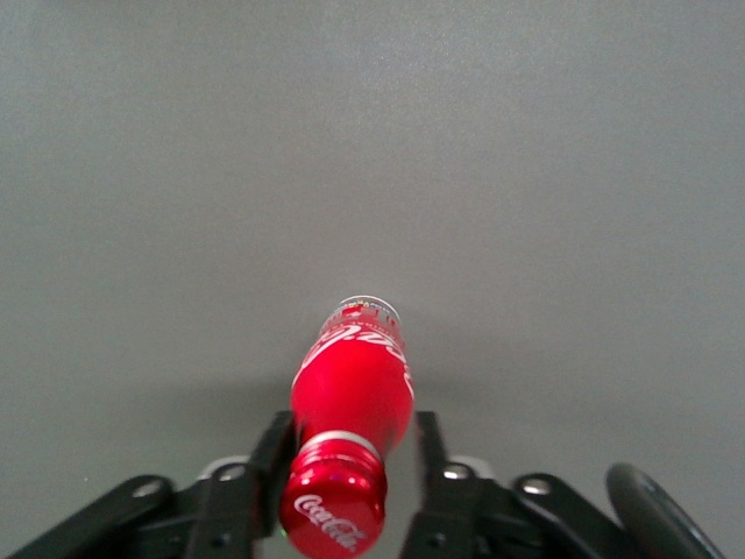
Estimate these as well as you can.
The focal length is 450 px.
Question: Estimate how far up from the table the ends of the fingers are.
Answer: 14.0 centimeters

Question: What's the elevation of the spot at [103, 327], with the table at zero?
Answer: 0.0 centimeters

